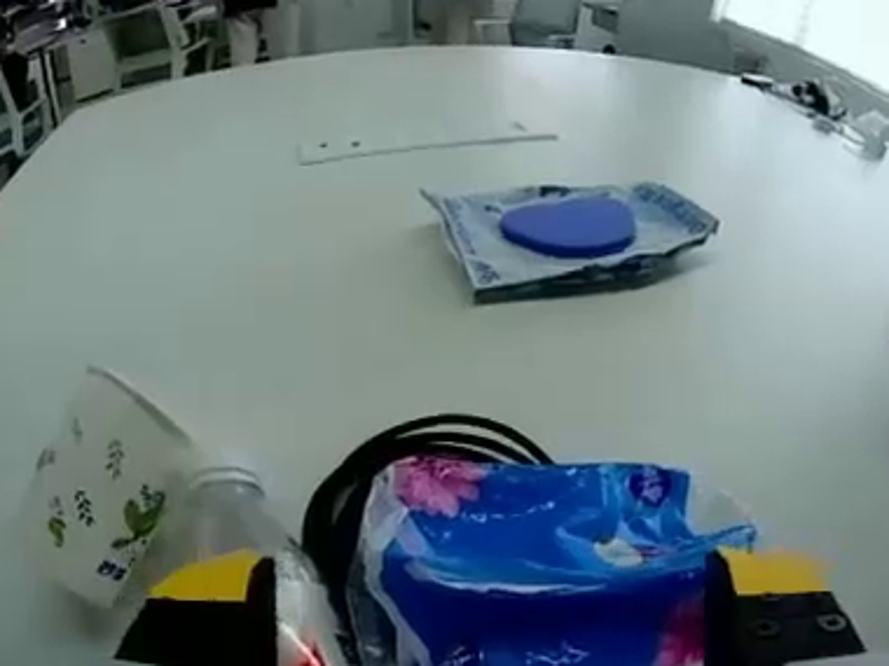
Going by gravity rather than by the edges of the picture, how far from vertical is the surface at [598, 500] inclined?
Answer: Approx. 77°.
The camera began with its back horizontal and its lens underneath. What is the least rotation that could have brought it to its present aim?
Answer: Approx. 47°.
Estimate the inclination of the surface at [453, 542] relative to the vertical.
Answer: Approx. 50°.
